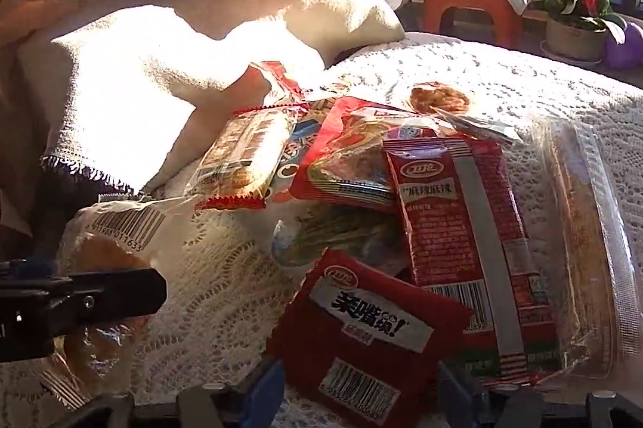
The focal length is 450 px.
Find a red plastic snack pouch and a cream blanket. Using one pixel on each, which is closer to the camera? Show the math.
Red plastic snack pouch: at (362, 338), depth ≈ 17.7 cm
Cream blanket: at (64, 56), depth ≈ 20.3 cm
Depths: 17.7 < 20.3
Answer: red plastic snack pouch
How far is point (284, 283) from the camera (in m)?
0.215
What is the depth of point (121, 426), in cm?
7.0
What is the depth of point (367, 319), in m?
0.179
